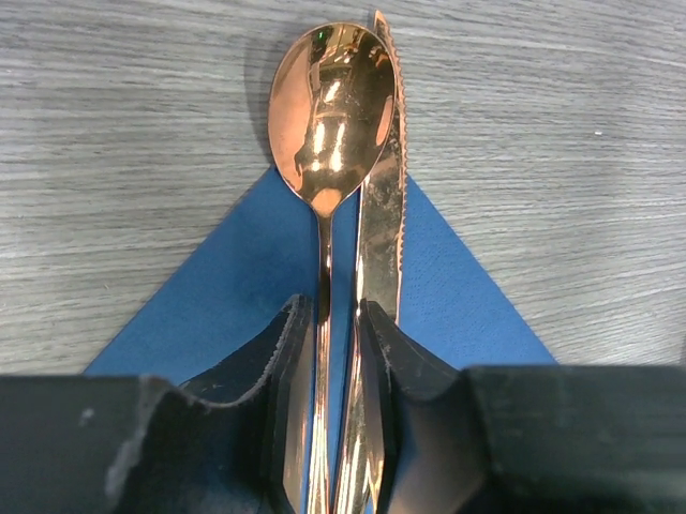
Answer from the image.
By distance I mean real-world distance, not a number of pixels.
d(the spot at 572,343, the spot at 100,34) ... 24 cm
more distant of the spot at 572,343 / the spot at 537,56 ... the spot at 572,343
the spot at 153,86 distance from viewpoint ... 12 cm
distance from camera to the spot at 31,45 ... 10 cm
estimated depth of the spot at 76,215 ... 12 cm
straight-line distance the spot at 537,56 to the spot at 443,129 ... 5 cm
